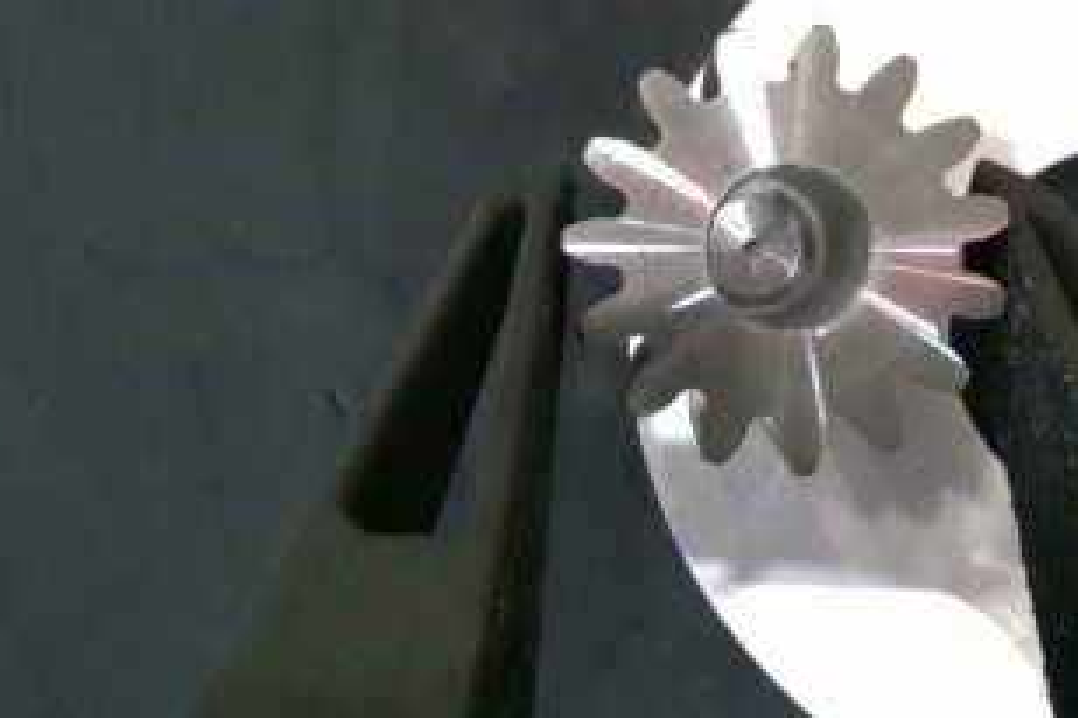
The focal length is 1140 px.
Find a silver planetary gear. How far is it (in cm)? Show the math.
Position in the image: (785, 239)
Edges: (727, 41), (836, 414)
Apparent span = √((836 − 727)² + (414 − 41)²) = 389 px
Real span ≈ 3.7 cm
Depth = focal length × real span ÷ apparent span = 1140 × 3.7 ÷ 389 = 10.8 cm
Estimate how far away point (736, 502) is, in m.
0.16
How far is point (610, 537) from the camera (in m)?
0.16
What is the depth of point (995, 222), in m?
0.11
